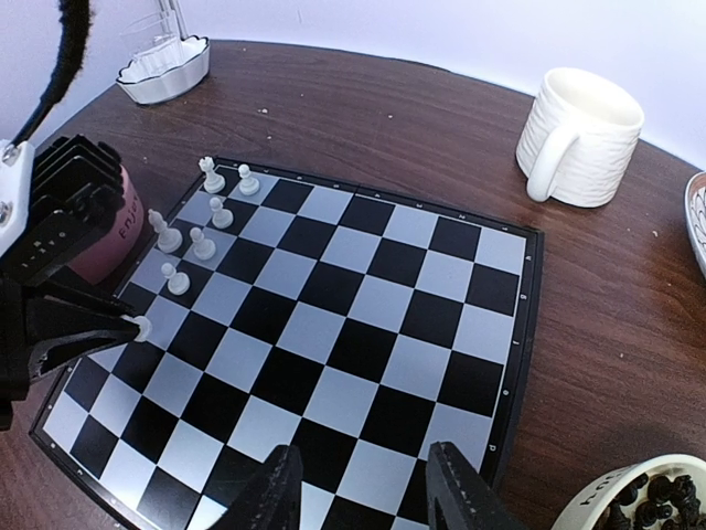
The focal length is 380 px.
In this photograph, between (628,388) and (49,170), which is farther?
(628,388)

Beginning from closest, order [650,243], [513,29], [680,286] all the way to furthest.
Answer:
[680,286] < [650,243] < [513,29]

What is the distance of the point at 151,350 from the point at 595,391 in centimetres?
28.2

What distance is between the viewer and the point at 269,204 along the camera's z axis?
27.4 cm

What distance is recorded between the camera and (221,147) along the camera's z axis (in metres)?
0.349

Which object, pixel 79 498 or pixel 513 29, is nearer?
pixel 79 498

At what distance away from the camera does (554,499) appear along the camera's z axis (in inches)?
6.32

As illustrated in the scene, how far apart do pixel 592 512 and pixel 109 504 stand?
0.257 meters

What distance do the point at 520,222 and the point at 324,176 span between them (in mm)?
158

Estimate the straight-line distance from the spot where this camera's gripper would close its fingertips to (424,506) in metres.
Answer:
0.095

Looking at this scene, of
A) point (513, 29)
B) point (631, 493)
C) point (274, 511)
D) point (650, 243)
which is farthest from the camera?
point (513, 29)

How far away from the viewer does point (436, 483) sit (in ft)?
0.273

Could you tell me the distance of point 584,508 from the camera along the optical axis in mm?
137

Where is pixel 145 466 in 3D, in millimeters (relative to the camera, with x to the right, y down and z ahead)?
(-121, 116, 166)

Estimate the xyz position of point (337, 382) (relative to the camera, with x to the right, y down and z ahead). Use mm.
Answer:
(-12, 65, 195)

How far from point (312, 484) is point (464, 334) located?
118mm

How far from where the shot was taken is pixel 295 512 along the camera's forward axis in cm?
8.4

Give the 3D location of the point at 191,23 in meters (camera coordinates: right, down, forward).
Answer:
(-0.327, -0.465, 0.579)

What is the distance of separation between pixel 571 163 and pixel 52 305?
0.338 meters

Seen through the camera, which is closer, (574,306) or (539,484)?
(539,484)

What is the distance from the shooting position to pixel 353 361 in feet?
0.662

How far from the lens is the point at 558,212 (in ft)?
0.918

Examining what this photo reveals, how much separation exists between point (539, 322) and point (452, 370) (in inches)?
3.02

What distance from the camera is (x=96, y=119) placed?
0.429 metres

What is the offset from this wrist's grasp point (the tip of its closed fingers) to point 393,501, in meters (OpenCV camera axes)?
(0.015, 0.063, 0.065)

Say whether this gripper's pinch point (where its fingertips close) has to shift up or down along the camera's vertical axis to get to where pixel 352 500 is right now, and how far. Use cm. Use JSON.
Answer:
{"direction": "down", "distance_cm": 6.2}

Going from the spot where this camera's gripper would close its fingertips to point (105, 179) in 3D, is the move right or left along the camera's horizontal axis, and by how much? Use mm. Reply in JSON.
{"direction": "left", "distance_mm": 80}
